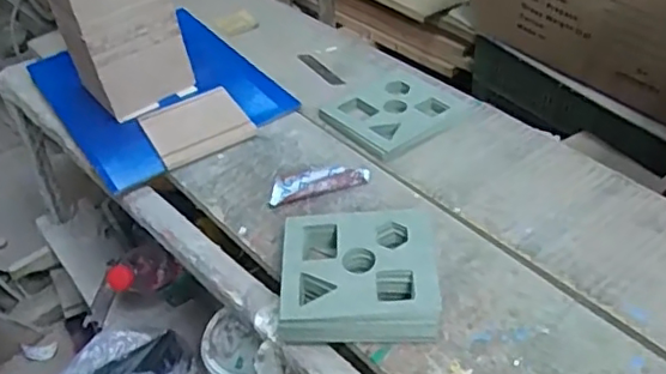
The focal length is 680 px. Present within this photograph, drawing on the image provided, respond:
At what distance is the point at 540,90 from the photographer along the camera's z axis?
1.49 meters

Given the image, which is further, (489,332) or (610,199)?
(610,199)

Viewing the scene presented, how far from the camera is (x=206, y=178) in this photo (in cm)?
77.2

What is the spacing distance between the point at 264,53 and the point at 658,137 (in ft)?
2.63

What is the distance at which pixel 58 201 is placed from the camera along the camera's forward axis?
116.1cm

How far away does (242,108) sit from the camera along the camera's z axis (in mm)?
850

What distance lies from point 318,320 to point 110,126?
44.1cm

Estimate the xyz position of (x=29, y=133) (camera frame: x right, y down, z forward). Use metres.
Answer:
(-0.486, -0.085, 1.087)

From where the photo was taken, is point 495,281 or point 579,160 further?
point 579,160

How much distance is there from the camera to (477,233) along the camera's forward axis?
0.67m

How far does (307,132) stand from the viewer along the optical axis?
2.682 feet

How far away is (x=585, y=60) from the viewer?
1.34 metres

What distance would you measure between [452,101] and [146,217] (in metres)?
0.39

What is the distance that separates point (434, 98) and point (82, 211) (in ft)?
2.15

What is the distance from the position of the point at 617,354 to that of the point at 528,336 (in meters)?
0.07

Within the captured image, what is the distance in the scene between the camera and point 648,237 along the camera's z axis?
659mm

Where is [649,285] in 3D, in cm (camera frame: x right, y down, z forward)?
(28.7, 8.9, 61.4)

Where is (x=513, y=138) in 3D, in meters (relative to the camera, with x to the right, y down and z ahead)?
(0.210, -0.057, 0.792)

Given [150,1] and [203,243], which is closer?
[203,243]

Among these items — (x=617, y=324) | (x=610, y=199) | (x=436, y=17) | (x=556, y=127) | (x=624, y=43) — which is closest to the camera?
(x=617, y=324)

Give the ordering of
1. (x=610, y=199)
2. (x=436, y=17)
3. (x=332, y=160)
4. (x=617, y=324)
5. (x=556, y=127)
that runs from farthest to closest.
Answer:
1. (x=436, y=17)
2. (x=556, y=127)
3. (x=332, y=160)
4. (x=610, y=199)
5. (x=617, y=324)

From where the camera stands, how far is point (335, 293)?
1.938 feet

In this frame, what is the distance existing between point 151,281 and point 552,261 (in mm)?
582
